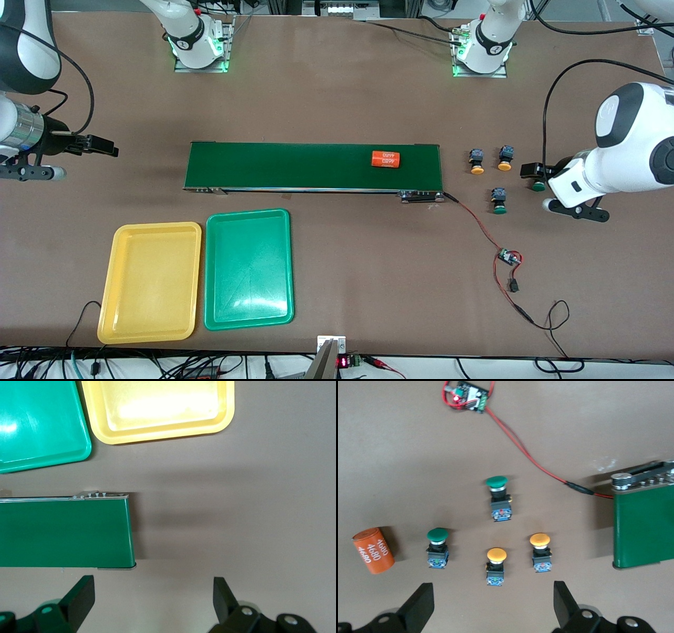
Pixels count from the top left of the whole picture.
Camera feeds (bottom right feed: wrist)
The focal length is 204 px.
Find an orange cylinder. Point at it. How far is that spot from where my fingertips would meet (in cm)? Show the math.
Where the fingertips would meet: pixel (494, 586), depth ~ 16.4 cm
Orange cylinder: pixel (373, 550), depth ~ 37.7 cm
Forward = object depth - fingertip depth = 37.7 - 16.4 = 21.3 cm
Right of the fingertips ~ -24.1 cm
Down from the fingertips ~ 1.4 cm
Total distance = sqrt(forward**2 + right**2 + down**2) = sqrt(21.3**2 + (-24.1)**2 + 1.4**2) = 32.2 cm
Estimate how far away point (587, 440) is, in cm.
35.3
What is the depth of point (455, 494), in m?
0.381
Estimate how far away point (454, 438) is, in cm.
34.3
